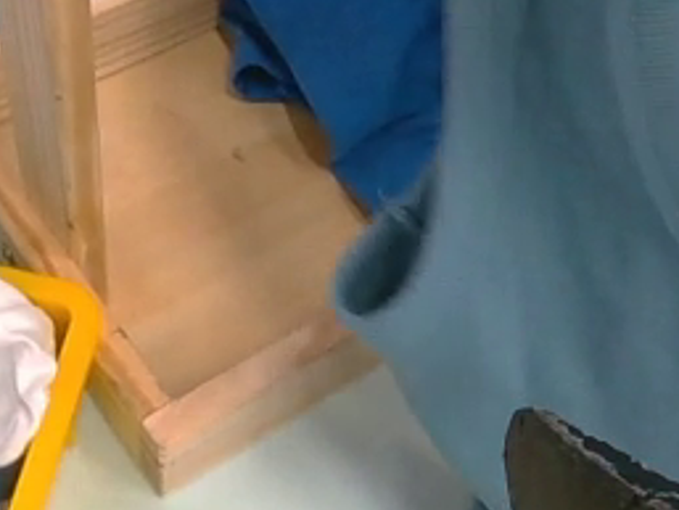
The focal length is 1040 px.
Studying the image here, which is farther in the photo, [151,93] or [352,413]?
[151,93]

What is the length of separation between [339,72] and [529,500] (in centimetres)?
40.8

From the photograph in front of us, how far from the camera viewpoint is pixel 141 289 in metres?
0.49

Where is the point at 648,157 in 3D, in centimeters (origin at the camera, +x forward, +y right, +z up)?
(23.6, 6.7, 2.1)

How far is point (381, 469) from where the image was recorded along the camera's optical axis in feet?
1.51

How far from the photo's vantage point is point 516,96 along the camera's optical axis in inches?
9.85

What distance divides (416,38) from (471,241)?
0.28 metres

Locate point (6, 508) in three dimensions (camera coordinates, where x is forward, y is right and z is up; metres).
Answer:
(0.364, -0.122, -0.093)

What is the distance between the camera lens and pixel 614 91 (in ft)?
0.76

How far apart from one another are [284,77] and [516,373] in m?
0.30

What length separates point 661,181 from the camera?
23.9cm

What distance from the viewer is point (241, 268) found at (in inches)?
19.87

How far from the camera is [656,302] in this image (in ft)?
0.89

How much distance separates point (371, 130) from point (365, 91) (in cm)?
2.0

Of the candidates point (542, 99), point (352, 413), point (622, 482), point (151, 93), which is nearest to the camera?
point (622, 482)

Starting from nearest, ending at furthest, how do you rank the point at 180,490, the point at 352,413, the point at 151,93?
the point at 180,490 → the point at 352,413 → the point at 151,93

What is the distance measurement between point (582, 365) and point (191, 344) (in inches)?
8.96

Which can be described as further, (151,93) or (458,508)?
(151,93)

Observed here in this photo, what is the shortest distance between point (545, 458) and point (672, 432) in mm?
173

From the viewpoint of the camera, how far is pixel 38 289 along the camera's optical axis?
16.30 inches

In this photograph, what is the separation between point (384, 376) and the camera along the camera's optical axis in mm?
489

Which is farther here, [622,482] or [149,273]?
[149,273]

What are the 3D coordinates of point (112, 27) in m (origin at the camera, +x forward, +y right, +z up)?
(0.543, -0.121, 0.120)
